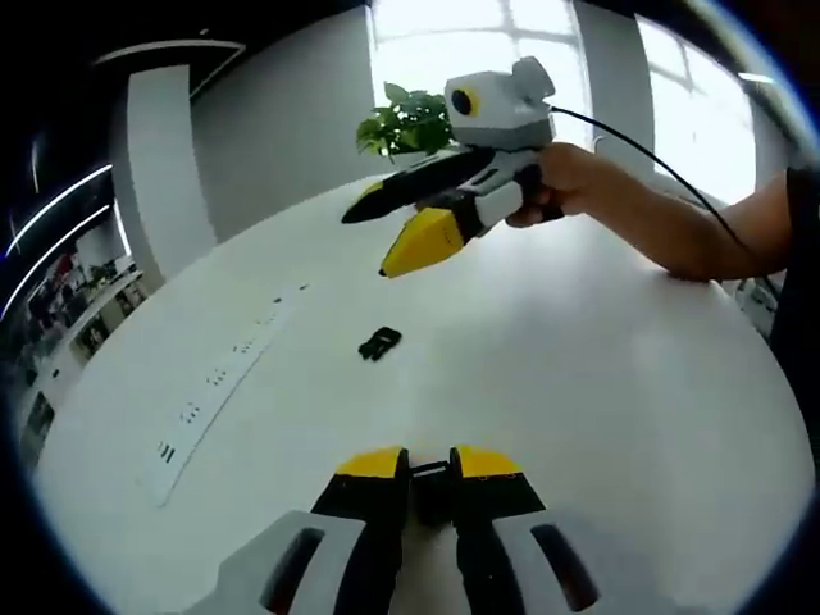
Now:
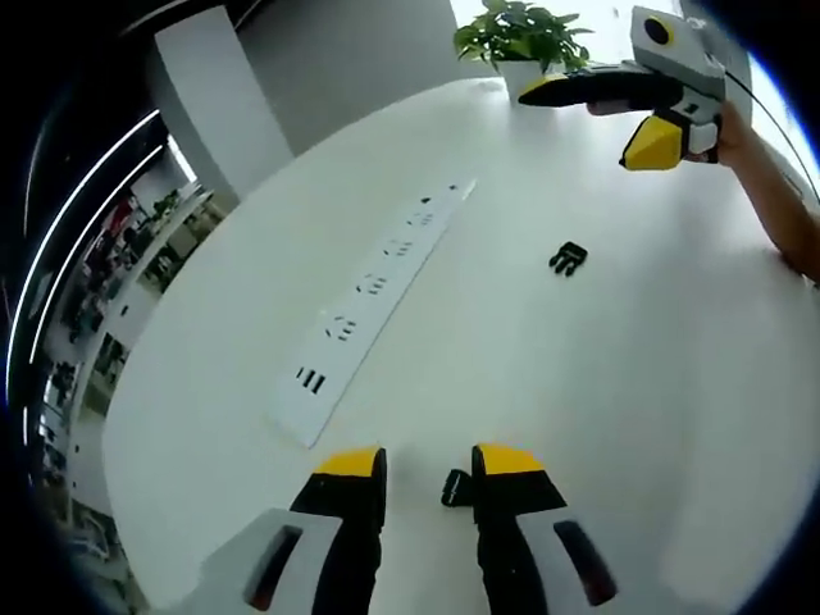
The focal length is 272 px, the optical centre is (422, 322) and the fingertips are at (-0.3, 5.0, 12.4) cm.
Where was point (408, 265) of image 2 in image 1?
[245, 361]
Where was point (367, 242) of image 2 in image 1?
[225, 340]
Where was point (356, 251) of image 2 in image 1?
[215, 348]
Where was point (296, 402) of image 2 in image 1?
[154, 469]
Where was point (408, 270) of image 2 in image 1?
[244, 366]
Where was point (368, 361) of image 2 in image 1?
[205, 440]
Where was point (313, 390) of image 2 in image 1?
[166, 460]
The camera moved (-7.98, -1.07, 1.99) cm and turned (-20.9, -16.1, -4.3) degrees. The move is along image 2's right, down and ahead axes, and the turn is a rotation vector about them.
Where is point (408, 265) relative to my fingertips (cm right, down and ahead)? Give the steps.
In image 1: (245, 361)
Lens distortion: too large to triangulate
Depth ~ 20.8 cm
Right of the camera = (x - centre x) * depth / focal length = (408 - 422) * 20.8 / 272 = -1.1 cm
Down from the camera = (y - centre y) * depth / focal length = (265 - 322) * 20.8 / 272 = -4.4 cm
Offset = (right, down, depth) - fingertips = (-1.1, -4.4, 20.8) - (-0.3, 5.0, 12.4) = (-0.8, -9.4, 8.4) cm
Would closing now pinch that exact spot? no
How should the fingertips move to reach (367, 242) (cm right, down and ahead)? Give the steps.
In image 1: (225, 340)
Lens distortion: too large to triangulate
Depth ~ 24.1 cm
Right of the camera ~ -5.1 cm
Down from the camera ~ -7.4 cm
Offset = (right, down, depth) - fingertips = (-5.1, -7.4, 24.1) - (-0.3, 5.0, 12.4) = (-4.8, -12.4, 11.7) cm
Would closing now pinch that exact spot? no
